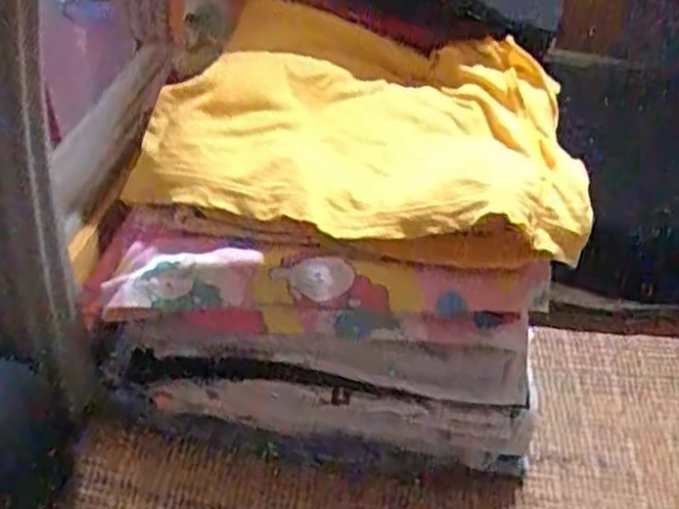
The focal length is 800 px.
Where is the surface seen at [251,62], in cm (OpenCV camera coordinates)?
(-5.8, -12.5, 52.6)

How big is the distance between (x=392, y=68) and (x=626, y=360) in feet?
0.922

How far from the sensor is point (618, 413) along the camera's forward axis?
0.566 meters

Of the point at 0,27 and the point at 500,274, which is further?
the point at 500,274

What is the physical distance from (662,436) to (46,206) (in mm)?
425

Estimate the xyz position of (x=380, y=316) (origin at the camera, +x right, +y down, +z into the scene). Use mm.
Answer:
(23, 34, 445)

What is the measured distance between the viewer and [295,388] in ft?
1.580

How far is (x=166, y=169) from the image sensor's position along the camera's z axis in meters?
0.452

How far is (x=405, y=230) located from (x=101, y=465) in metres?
0.229

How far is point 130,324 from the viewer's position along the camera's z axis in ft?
1.493

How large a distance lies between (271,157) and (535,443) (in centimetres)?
26.1

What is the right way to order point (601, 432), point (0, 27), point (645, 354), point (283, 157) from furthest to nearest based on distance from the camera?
1. point (645, 354)
2. point (601, 432)
3. point (283, 157)
4. point (0, 27)

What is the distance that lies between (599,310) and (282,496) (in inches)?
12.06

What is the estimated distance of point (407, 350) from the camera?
1.488 feet

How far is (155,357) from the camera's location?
1.546 feet

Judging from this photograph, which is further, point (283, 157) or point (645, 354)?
point (645, 354)

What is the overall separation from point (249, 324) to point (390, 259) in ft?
0.282

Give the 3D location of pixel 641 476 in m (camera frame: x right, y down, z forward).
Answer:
(0.201, 0.148, 0.525)

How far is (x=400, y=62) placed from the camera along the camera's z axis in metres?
0.552

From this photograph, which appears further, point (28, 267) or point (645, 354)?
point (645, 354)

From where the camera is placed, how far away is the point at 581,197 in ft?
1.384

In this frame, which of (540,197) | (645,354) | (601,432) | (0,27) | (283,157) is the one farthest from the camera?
(645,354)

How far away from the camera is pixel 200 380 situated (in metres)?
0.480
